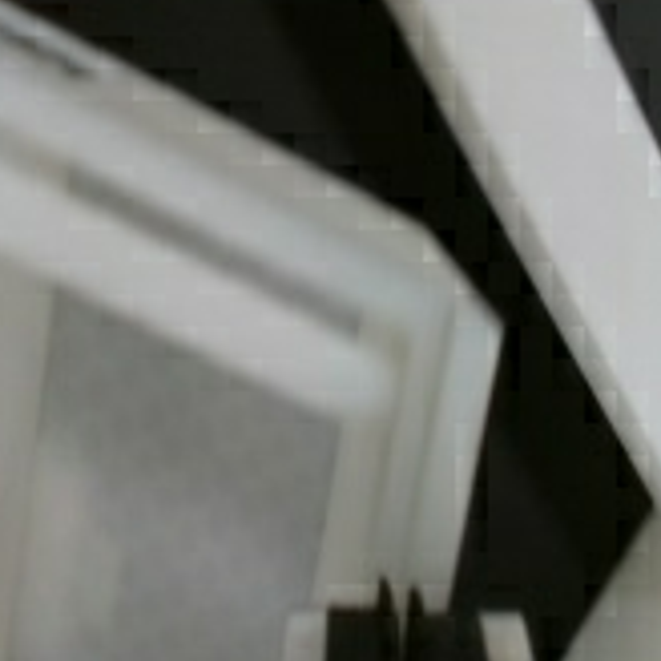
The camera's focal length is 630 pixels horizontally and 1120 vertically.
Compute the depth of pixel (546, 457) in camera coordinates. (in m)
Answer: Around 0.146 m.
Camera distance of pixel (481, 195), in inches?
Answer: 5.5 in, roughly.
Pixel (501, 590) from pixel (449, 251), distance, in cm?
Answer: 4.8 cm
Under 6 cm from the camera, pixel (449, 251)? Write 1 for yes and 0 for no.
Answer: 0
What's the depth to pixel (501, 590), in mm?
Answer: Roughly 149 mm from the viewpoint.
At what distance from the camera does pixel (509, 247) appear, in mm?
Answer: 140 mm or so.
